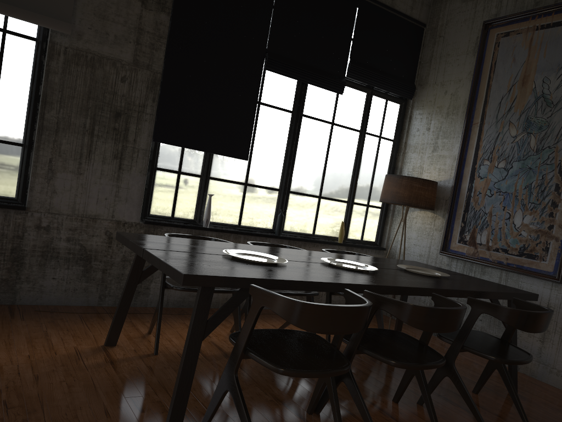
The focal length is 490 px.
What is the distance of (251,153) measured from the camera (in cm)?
617

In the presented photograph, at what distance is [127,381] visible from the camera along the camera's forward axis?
141 inches

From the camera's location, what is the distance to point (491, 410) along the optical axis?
167 inches

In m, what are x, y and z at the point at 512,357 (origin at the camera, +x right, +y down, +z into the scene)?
(1.85, 1.04, 3.87)

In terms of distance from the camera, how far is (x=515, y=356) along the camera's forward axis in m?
3.93

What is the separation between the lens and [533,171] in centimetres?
562

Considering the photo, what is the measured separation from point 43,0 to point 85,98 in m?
0.94

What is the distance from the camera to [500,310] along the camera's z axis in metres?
3.72

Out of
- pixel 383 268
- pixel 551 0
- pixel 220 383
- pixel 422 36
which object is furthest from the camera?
pixel 422 36

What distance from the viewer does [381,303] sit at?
10.7 feet

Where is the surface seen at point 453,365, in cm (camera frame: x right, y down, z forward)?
(139, 112, 392)

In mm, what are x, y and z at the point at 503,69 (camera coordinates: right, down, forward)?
(2781, -1967, 6093)

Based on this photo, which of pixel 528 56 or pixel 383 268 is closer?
pixel 383 268

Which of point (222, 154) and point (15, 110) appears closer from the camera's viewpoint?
point (15, 110)

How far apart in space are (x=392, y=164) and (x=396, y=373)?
3.63 meters

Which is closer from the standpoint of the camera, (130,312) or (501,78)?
(130,312)

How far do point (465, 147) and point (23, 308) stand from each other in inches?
221

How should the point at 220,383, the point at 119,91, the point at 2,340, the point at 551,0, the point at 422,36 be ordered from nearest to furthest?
the point at 220,383, the point at 2,340, the point at 119,91, the point at 551,0, the point at 422,36

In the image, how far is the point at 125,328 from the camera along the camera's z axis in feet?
15.6

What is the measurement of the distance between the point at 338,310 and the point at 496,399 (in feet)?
8.98

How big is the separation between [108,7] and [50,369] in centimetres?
357

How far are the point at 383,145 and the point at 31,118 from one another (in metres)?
4.74

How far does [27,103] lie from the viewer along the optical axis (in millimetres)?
4806
